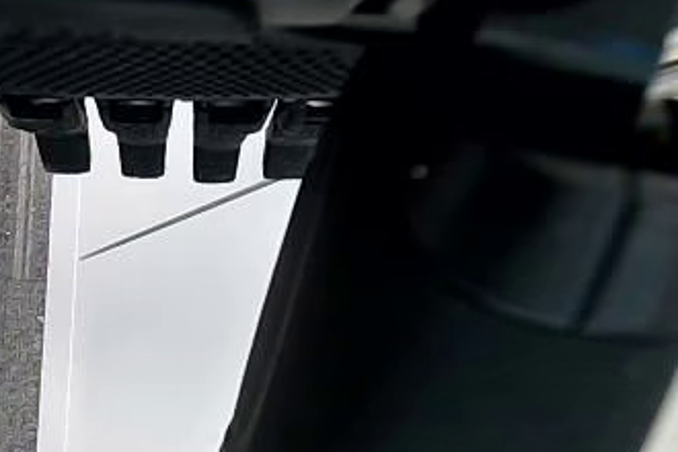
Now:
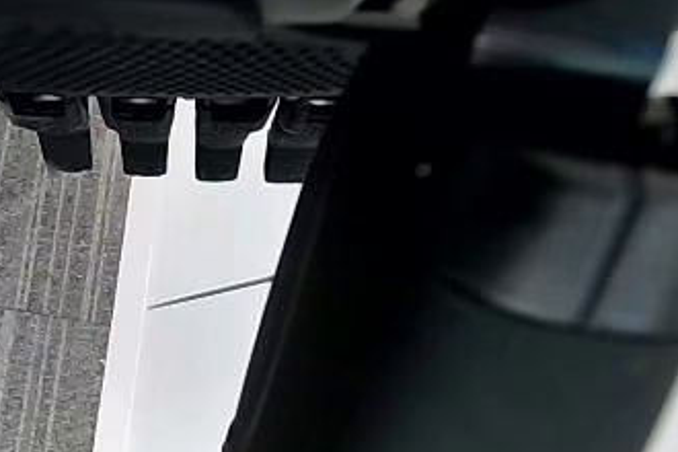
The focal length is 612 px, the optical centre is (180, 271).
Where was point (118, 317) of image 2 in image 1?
[52, 271]
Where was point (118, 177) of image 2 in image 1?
hidden
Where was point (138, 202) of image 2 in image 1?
hidden
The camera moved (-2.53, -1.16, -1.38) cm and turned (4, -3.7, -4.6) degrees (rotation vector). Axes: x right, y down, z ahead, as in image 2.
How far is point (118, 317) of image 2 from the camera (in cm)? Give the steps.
Same point in image 1: (52, 271)
Lens distortion: small
Corrected for the turn = (52, 271) rotated by (-4, 3.7, 4.6) degrees = (91, 305)
Disparity in x = 91 - 118 = -27 px
Pixels from centre = 91 - 180 = -89 px
Depth = (focal length * move right - pixels from centre * move ahead) / disparity = (612 * (-2.53) - (-89) * (-1.38)) / (-27) = (-1548.36 - 122.82) / (-27) = -1671.18 / (-27) = 61.9 cm
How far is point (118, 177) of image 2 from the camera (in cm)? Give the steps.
Same point in image 1: hidden, so can't triangulate
Estimated depth: about 66.6 cm
